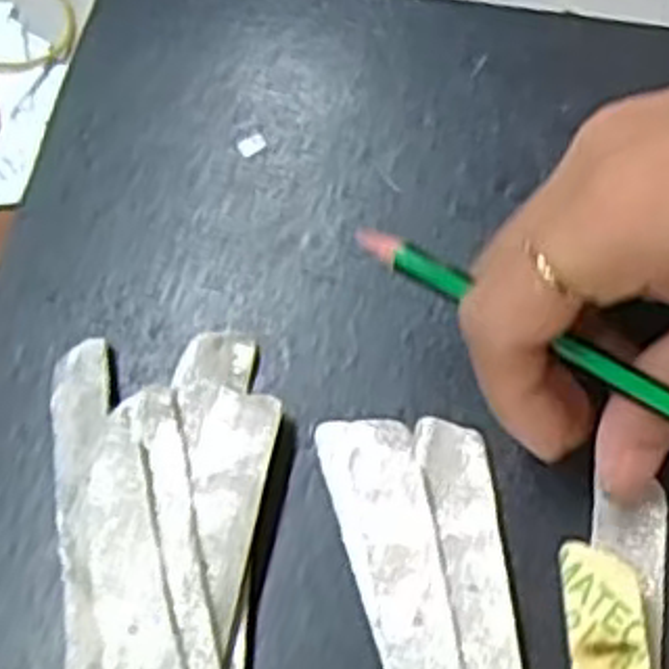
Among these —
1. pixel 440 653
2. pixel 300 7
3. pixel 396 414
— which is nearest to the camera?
pixel 440 653

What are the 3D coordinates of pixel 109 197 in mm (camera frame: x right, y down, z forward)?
(-64, -39, 342)

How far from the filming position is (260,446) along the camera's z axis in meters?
0.299

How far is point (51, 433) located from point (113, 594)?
5.6 centimetres

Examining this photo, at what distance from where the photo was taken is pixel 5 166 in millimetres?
366

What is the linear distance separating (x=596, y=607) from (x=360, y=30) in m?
0.185

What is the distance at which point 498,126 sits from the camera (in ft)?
1.108

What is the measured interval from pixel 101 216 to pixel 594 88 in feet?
0.485

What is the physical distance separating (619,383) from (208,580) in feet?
0.362

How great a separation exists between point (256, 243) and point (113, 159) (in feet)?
0.168

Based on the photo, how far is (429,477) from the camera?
0.301 m

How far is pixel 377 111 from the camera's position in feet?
1.126

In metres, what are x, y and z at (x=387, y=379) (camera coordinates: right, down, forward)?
(0.014, 0.012, 0.315)

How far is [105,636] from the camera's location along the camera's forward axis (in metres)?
0.284

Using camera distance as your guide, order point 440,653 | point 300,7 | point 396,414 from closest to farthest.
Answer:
point 440,653 → point 396,414 → point 300,7

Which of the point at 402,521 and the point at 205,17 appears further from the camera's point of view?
the point at 205,17

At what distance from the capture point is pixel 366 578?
0.968 ft

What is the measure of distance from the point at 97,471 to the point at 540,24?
182mm

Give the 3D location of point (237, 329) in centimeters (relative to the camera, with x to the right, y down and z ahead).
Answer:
(-2.7, -0.1, 32.5)

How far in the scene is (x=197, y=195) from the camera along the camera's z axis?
1.110ft

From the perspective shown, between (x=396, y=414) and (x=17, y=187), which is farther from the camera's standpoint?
(x=17, y=187)

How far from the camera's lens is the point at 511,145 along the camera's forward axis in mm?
336
